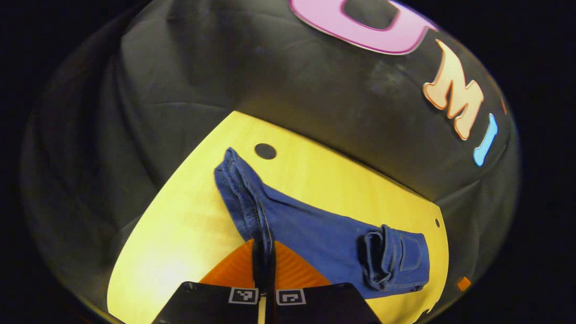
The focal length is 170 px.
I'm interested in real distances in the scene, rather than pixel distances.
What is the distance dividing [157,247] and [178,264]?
0.038 meters

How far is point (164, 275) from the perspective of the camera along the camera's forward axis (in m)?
0.118

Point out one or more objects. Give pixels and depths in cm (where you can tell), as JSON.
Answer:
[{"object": "cuffs", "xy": [236, 188]}, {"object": "waist", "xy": [394, 256]}, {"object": "jeans", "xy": [321, 235], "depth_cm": 24.8}, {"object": "yellow wooden tabletop", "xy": [178, 230], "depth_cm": 17.8}]

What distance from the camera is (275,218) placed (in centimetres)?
23.9

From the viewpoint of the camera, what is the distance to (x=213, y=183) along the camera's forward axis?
0.254 m

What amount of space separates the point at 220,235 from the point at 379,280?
0.902 ft

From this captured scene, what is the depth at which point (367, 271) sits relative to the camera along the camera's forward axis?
20.7 cm

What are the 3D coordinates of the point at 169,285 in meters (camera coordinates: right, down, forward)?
(-0.140, 0.171, 0.111)

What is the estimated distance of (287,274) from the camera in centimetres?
8.4

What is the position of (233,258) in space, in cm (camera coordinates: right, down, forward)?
(-3.8, 7.9, 9.7)

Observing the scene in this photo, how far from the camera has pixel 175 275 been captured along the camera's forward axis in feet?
0.418

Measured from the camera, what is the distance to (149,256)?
127 millimetres

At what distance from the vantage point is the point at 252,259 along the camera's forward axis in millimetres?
100

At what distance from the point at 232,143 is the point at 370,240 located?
0.343 meters

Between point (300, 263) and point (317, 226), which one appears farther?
point (317, 226)

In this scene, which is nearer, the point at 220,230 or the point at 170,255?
the point at 170,255

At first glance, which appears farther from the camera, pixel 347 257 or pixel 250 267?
pixel 347 257

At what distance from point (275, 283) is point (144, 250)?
0.195m
